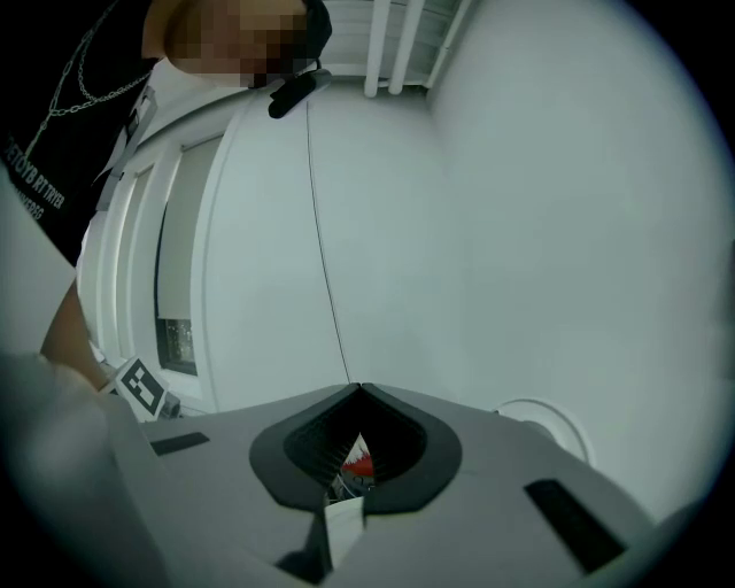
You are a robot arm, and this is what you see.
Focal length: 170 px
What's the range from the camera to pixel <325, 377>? 77.2 cm
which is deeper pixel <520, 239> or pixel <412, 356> pixel <412, 356>
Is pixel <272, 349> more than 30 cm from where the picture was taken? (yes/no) yes
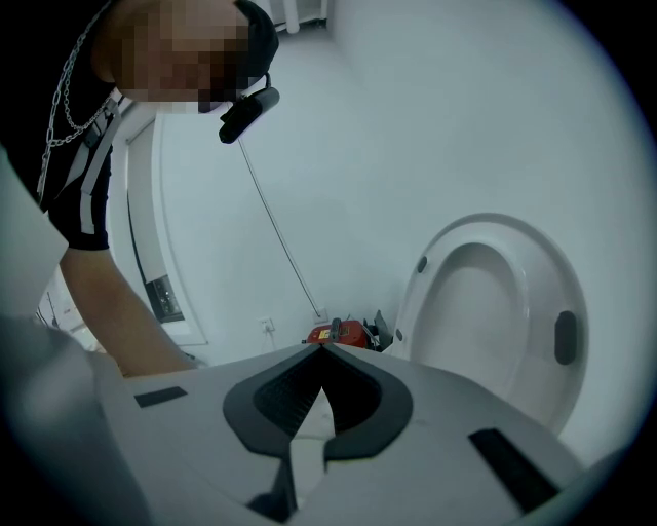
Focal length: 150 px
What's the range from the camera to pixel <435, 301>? 25.5 cm
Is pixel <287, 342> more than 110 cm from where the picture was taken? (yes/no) no
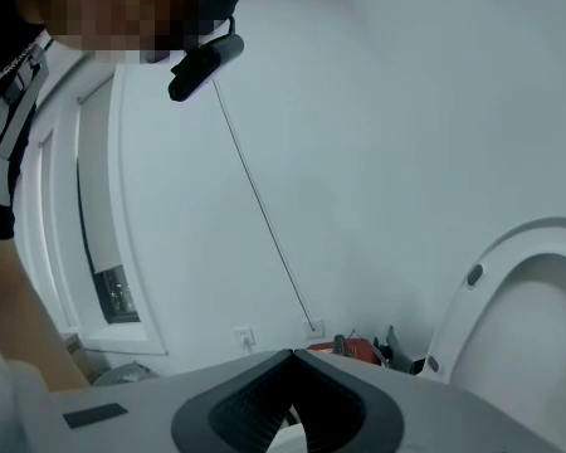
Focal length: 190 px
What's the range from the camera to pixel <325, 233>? 74.1 cm
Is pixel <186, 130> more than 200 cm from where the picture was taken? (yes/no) no
